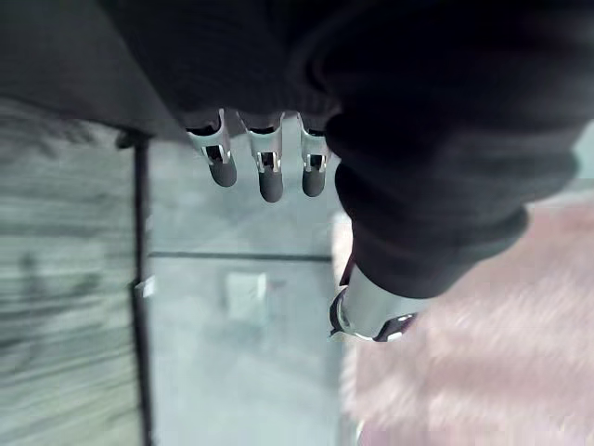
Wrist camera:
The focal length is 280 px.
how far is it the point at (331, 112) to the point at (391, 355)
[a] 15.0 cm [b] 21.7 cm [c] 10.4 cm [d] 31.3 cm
d
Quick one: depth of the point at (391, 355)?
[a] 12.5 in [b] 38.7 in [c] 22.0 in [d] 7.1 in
a
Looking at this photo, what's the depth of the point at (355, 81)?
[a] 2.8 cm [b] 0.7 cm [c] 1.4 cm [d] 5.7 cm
d
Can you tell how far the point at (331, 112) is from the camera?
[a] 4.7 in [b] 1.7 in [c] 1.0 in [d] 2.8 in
d
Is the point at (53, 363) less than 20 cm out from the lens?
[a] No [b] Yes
a
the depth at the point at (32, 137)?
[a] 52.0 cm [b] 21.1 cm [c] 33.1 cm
a
